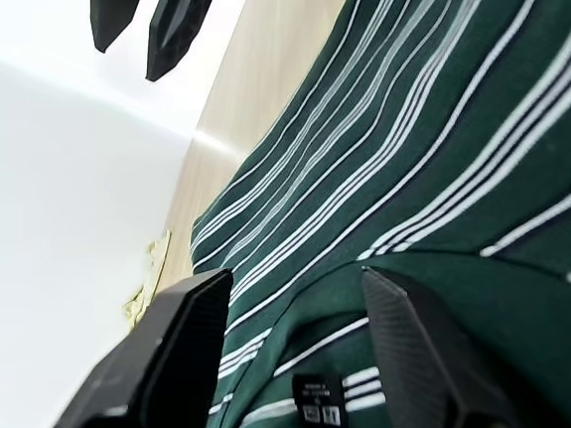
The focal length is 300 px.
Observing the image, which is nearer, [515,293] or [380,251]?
[515,293]

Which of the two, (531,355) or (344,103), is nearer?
(531,355)

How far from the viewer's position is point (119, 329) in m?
0.613

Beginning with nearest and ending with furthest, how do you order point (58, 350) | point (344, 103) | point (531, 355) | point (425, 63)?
point (531, 355), point (425, 63), point (344, 103), point (58, 350)

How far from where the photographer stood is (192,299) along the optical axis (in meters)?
0.070

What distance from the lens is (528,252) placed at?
0.075 meters

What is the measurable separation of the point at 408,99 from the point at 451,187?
0.051m

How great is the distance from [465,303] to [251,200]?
19.9 cm

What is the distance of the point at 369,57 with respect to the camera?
7.10 inches

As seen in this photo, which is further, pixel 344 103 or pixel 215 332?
pixel 344 103

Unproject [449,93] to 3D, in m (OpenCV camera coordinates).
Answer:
(0.060, -0.043, 0.113)

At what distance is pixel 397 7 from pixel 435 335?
177 mm

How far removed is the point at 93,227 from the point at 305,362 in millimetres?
703

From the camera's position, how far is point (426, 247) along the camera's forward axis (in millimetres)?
103

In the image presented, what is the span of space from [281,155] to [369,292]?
16.8cm

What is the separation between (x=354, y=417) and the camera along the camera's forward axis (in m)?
0.091

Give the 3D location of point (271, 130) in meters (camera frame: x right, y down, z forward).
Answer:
(-0.012, -0.073, 0.274)

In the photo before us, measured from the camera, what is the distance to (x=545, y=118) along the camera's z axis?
3.20 inches

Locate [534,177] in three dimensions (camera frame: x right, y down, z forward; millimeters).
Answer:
(65, -10, 79)

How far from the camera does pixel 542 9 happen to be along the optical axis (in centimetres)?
9.0

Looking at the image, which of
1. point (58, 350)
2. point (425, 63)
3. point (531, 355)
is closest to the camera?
point (531, 355)

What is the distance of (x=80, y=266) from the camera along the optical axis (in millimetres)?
621
